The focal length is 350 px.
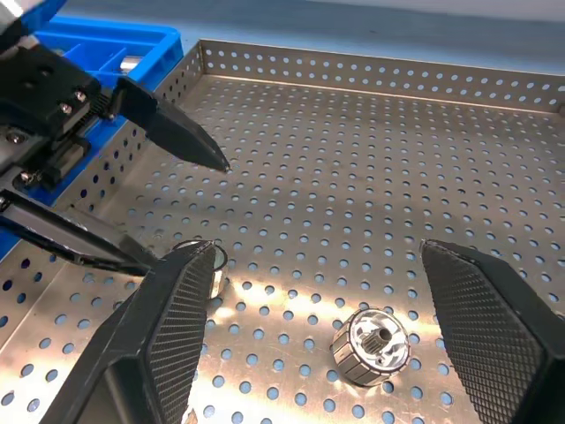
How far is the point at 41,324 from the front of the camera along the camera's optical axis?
21.7cm

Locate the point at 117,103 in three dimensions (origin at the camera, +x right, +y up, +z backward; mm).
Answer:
(-87, 59, -191)

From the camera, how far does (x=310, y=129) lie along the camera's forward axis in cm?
37.1

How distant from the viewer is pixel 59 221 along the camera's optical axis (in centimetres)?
14.6

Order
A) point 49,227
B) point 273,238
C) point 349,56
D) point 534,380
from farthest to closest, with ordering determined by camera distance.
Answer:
point 349,56 > point 273,238 > point 49,227 > point 534,380

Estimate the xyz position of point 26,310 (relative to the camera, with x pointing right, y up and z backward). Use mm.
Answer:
(-159, -63, -221)

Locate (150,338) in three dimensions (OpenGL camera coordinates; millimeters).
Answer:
(-22, -23, -63)

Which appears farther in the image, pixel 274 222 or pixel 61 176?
pixel 274 222

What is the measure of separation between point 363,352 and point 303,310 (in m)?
0.053

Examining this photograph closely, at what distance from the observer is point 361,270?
0.823 feet

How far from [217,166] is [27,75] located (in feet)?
0.360

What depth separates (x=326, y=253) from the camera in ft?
0.854

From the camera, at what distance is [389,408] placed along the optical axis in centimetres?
19.1

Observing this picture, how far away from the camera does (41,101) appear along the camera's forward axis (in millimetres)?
147

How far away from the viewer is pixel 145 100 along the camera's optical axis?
19.6 cm

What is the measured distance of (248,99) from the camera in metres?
0.407

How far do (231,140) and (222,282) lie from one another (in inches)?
6.58

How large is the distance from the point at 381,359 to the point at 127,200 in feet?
0.753

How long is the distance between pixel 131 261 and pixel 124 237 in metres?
0.011

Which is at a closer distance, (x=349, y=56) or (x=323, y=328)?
(x=323, y=328)

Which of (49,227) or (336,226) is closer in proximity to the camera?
(49,227)

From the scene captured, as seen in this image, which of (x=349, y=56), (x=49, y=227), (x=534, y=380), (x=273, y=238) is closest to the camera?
(x=534, y=380)

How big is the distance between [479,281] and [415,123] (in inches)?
13.48
